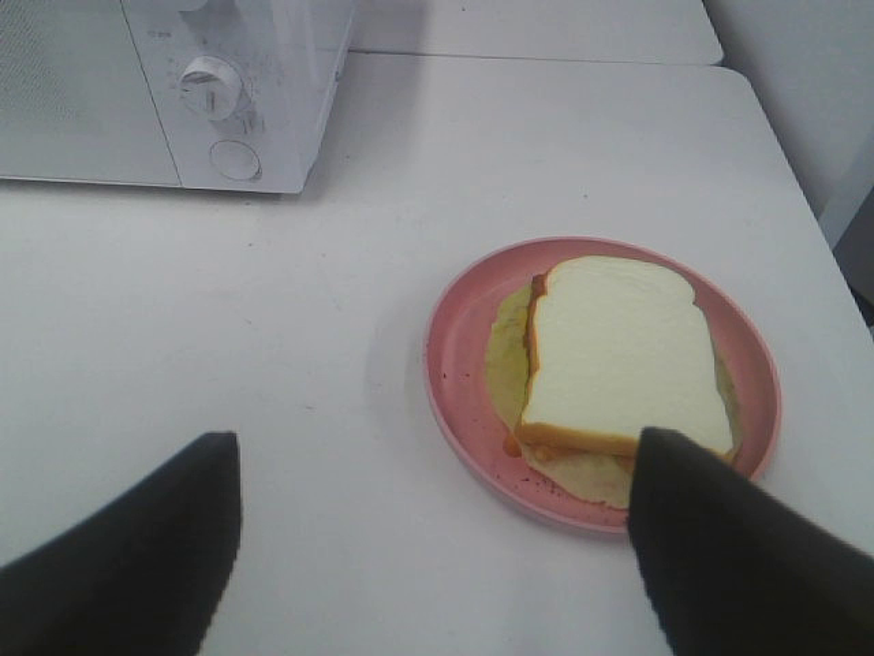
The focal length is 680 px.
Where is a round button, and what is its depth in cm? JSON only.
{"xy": [235, 160], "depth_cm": 50.5}
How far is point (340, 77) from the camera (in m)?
0.67
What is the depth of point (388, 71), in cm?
68.1
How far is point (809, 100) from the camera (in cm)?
60.3
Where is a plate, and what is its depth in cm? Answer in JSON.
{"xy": [466, 310], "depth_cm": 45.1}
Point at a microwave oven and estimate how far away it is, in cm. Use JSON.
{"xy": [193, 94], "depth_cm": 44.7}
